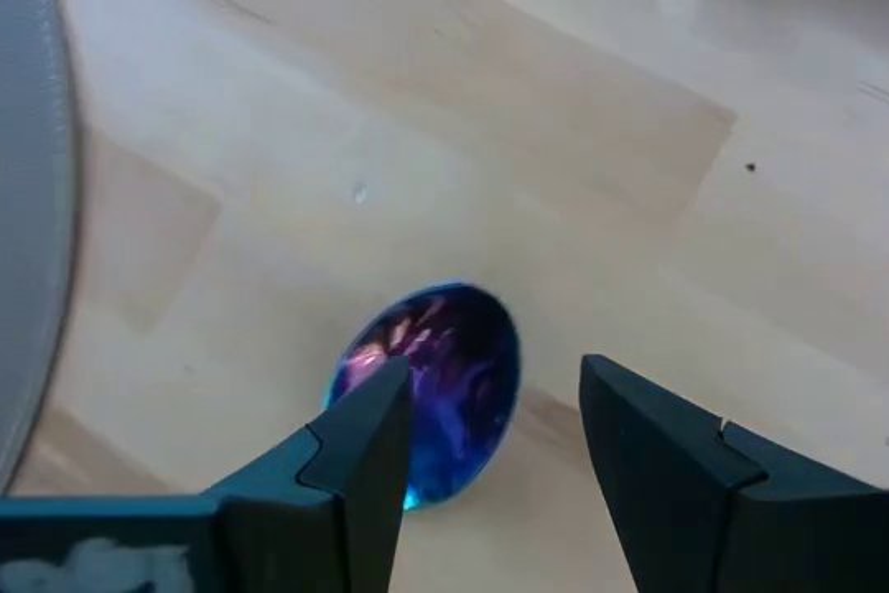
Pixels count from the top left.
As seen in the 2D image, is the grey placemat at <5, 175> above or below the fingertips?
In the 2D image, the grey placemat at <5, 175> is above the fingertips.
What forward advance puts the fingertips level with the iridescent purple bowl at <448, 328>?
Roughly 0.8 inches ahead of the tips.
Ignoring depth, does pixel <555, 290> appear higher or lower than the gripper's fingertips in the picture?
Pixel <555, 290> is higher in the picture.
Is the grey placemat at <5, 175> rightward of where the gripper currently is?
No.
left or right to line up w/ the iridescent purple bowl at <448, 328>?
The iridescent purple bowl at <448, 328>? left.
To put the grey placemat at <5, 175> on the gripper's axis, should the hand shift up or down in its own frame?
Go up.
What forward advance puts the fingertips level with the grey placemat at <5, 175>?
Something like 2.5 inches.
